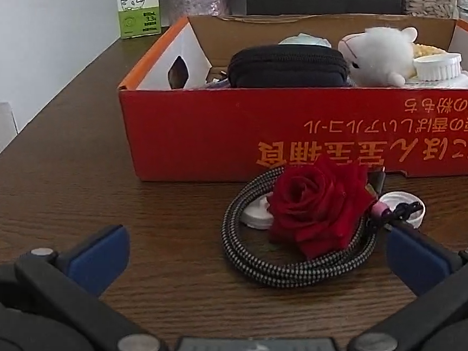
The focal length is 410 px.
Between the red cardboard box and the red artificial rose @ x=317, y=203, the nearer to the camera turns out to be the red artificial rose.
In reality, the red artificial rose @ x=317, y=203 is 49 mm wide.
